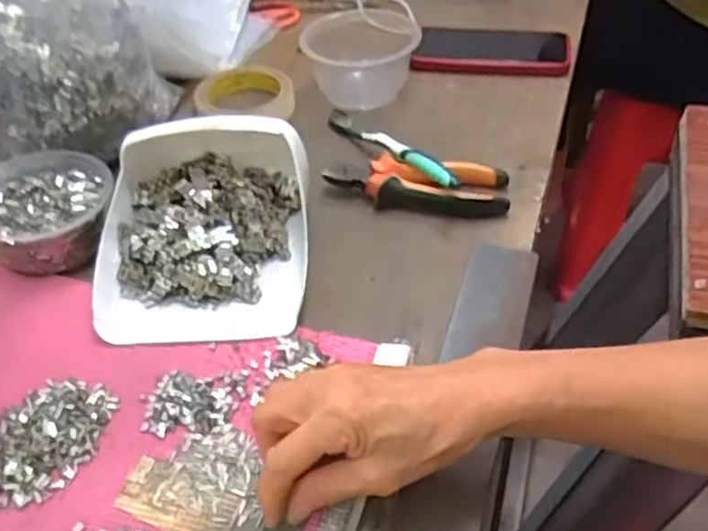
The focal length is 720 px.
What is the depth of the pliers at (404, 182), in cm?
60.5
